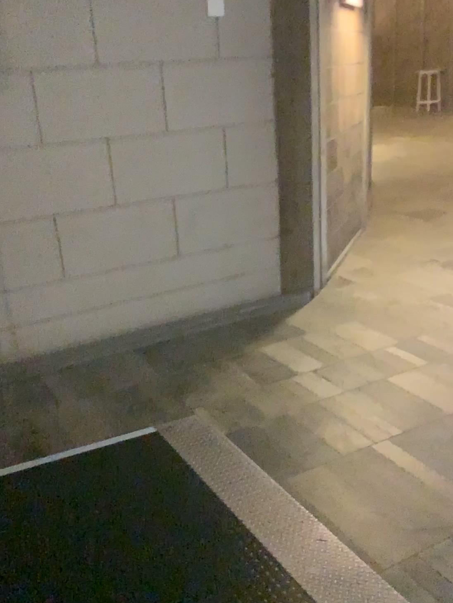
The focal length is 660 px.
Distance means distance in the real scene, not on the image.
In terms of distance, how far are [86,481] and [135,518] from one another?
35 centimetres

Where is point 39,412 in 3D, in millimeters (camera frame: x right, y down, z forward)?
(-950, 567, 3341)

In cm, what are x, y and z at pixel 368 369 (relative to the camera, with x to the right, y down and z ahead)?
(77, 37, 358)

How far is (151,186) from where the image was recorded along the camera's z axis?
4116 millimetres

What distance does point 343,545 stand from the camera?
7.47 ft

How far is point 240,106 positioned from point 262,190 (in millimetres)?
579

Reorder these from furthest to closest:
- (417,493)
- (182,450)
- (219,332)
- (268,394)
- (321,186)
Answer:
1. (321,186)
2. (219,332)
3. (268,394)
4. (182,450)
5. (417,493)

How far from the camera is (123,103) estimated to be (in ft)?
12.8

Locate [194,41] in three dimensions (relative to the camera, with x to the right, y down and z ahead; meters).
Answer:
(-0.19, -1.58, 4.01)

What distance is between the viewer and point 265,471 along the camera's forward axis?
2733mm

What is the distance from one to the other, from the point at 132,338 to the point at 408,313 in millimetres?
1804

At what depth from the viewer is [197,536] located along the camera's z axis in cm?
234

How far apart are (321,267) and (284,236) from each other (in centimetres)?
43

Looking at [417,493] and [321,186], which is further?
[321,186]

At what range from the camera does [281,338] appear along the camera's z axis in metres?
4.07

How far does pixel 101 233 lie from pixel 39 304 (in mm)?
571

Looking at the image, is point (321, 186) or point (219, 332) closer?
point (219, 332)

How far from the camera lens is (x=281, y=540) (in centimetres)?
231

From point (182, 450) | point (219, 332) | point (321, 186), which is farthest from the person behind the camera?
point (321, 186)

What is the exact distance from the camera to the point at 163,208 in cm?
420

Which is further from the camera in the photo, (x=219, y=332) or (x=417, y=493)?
(x=219, y=332)

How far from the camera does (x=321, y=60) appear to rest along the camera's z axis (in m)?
4.45

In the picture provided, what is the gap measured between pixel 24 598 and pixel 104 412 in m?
1.29
